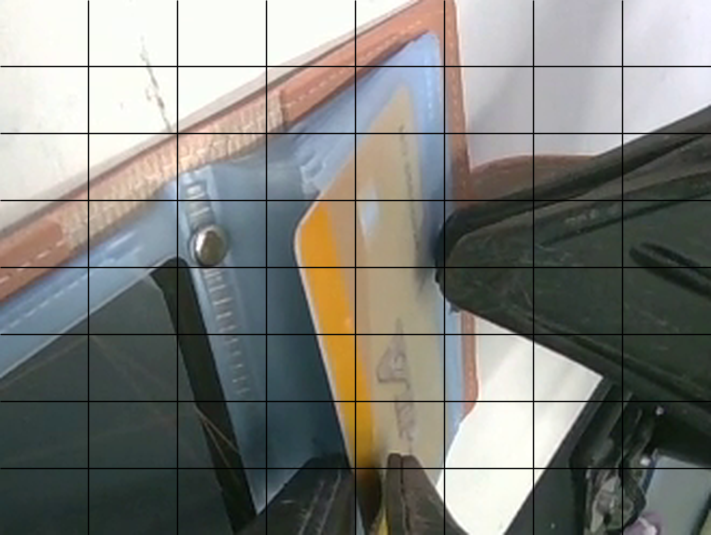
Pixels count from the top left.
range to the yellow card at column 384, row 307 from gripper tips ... 2.7 cm
